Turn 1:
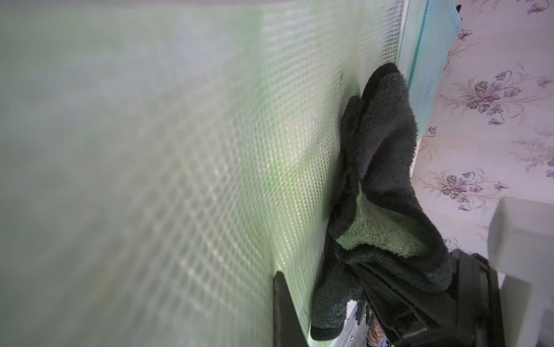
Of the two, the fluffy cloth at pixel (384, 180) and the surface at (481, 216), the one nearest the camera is the fluffy cloth at pixel (384, 180).
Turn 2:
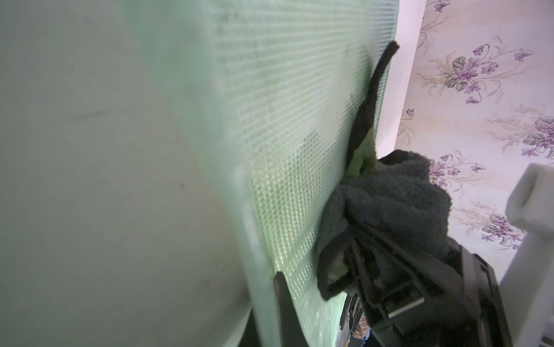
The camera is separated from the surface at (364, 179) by 15.4 centimetres.
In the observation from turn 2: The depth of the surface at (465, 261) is 12.6 centimetres.
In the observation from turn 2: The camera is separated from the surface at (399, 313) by 12.0 centimetres.
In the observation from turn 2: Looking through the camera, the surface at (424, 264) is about 11.4 centimetres away.
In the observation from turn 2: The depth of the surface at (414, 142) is 56.0 centimetres.
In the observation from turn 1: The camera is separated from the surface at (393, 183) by 14.6 centimetres.
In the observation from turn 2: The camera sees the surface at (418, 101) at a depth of 52.1 centimetres.
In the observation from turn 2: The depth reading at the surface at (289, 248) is 10.4 centimetres.
